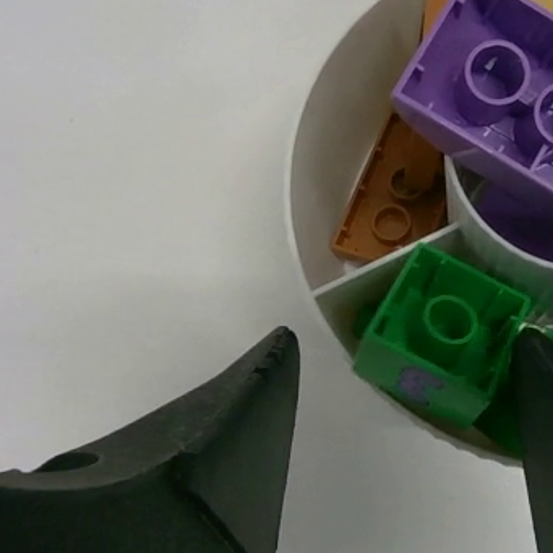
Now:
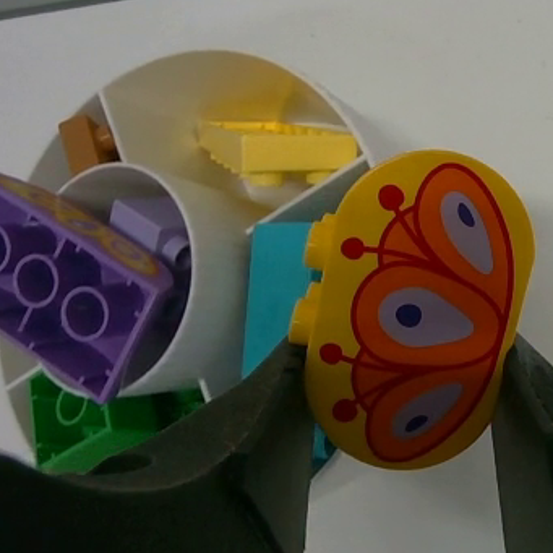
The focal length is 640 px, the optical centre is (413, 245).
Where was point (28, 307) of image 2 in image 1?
[551, 146]
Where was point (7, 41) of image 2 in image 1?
out of view
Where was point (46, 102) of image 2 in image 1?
[132, 25]
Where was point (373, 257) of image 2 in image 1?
out of view
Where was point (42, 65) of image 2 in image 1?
out of view
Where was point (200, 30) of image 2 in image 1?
out of view
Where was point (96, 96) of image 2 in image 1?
out of view
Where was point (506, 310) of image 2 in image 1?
moved
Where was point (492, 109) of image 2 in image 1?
out of view
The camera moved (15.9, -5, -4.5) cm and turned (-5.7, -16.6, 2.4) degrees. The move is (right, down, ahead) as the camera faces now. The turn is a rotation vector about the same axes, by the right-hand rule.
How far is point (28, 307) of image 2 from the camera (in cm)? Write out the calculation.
Match in image 1: (551, 146)
Lens distortion: small
Corrected for the turn = (551, 146) rotated by (5.7, 16.6, -2.4) degrees = (764, 53)
Parallax in x = 764 - 28 = 736 px
Pixels from centre = 764 - 413 = 351 px
Depth = (focal length * move right - pixels from centre * move ahead) / parallax = (640 * 15.9 - 351 * (-4.5)) / 736 = (10176 - (-1579.5)) / 736 = 11755.5 / 736 = 16.0 cm
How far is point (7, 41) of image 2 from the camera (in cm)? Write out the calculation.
Match in image 1: out of view, so can't triangulate
Depth ~ 37.5 cm
